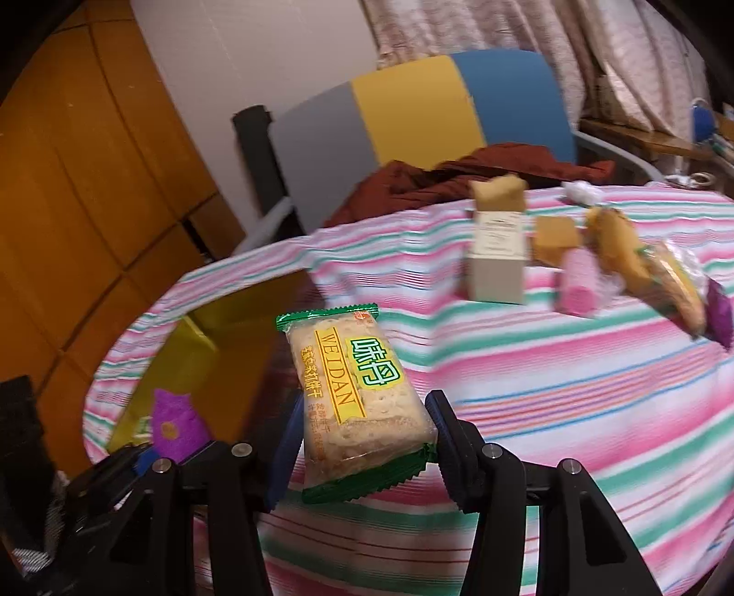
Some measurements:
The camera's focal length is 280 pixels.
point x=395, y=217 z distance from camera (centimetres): 45.3
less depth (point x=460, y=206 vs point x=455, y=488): point x=455, y=488
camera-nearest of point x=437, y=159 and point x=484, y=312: point x=484, y=312
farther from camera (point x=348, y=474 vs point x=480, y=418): point x=480, y=418
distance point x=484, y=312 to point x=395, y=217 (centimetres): 27.9
